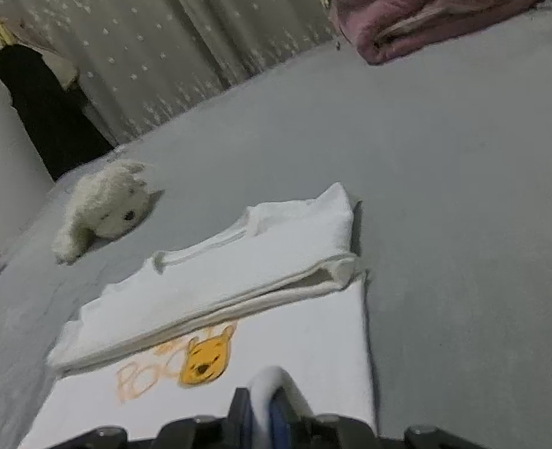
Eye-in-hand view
Q1. Nearer to camera: the spot at pixel [371, 169], or the spot at pixel [57, 286]?
A: the spot at pixel [371, 169]
B: the spot at pixel [57, 286]
A1. A

Q2. Say which is nearer to the lens: the spot at pixel [102, 101] or the spot at pixel [530, 335].
A: the spot at pixel [102, 101]
B: the spot at pixel [530, 335]
A2. B

Q3. When you look at this picture and think about how far things are from the camera, which would you say is nearer, the spot at pixel [445, 182] or the spot at pixel [186, 141]?
A: the spot at pixel [445, 182]
B: the spot at pixel [186, 141]
A3. A

Q4. Could you estimate how far the spot at pixel [271, 51] is from the camera?
A: 248.5 cm
B: 368.6 cm
A4. A

